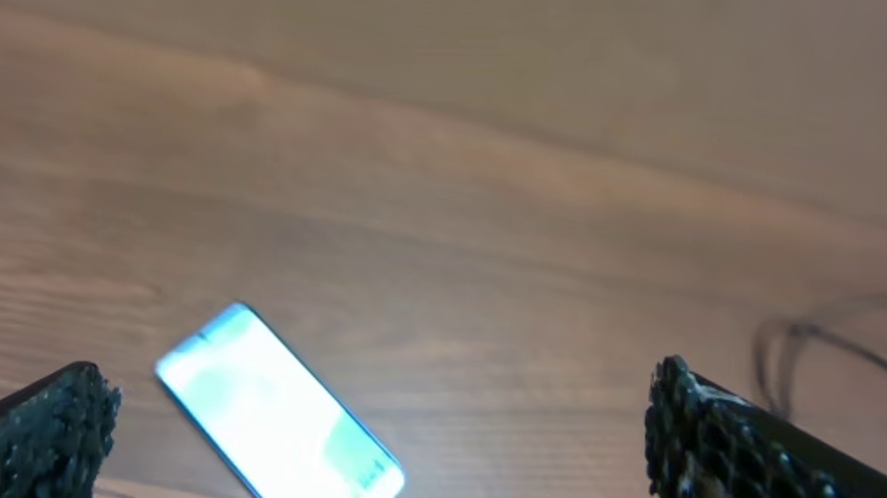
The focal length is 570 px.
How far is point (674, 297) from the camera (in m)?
0.518
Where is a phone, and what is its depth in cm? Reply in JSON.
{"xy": [302, 451], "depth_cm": 35.3}
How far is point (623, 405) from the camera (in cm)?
43.9
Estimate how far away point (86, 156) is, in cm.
45.1
